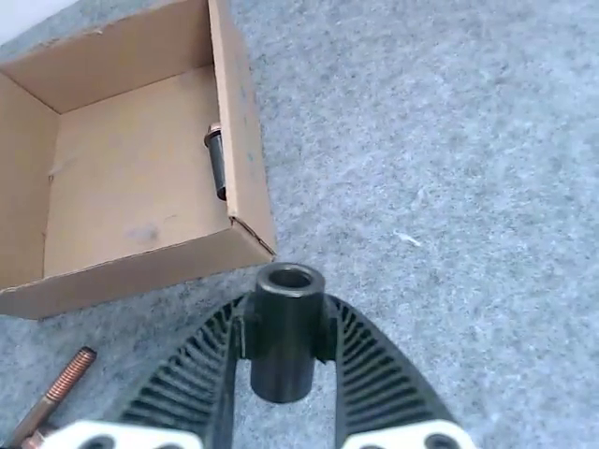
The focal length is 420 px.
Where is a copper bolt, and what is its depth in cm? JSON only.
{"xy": [84, 357], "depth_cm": 22.1}
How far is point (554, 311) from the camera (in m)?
0.179
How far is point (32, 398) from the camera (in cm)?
22.7
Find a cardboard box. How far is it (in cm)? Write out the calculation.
Position in the image: (113, 214)
Opposite edges: (96, 30), (142, 291)
Size in pixels = √((142 - 96)² + (291 - 30)²) = 265 px
Real size ≈ 15.9 cm
Distance = focal length × real size / size in pixels = 420 × 15.9 / 265 = 25.2 cm
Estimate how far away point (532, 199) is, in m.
0.198
